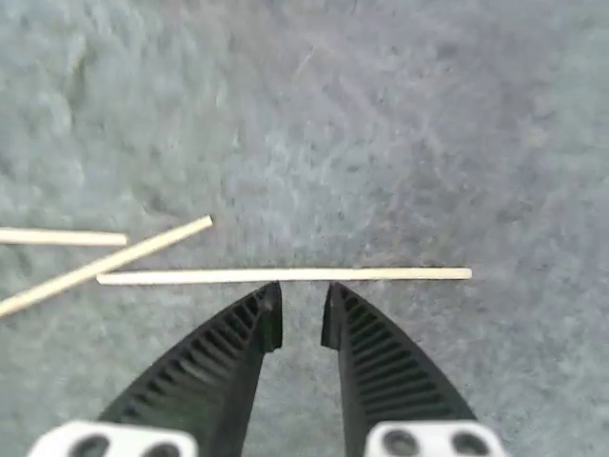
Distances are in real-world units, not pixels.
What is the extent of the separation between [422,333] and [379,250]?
5.2 centimetres

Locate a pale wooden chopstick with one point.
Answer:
(284, 275)

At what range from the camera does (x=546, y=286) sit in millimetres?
246

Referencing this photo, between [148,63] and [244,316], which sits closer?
[244,316]

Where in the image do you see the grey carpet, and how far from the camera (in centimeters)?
(382, 115), 23.7 centimeters

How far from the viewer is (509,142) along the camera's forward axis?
0.245m

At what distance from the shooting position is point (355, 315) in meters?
0.117

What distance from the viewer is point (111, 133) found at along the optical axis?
0.221 m

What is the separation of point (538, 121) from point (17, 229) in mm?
285

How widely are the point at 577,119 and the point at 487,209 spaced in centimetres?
7.6

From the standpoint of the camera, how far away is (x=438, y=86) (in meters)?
0.241

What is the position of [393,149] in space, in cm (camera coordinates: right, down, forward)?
(4.4, -4.4, 23.8)

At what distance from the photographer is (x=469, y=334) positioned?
9.45 inches

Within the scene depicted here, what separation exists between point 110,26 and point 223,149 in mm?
85

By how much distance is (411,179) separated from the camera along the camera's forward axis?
23.8cm

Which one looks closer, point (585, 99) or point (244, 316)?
point (244, 316)

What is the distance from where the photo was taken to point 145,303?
222 mm

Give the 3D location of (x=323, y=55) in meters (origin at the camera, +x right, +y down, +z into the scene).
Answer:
(0.005, -0.094, 0.234)

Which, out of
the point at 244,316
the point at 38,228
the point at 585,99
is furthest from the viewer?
the point at 585,99
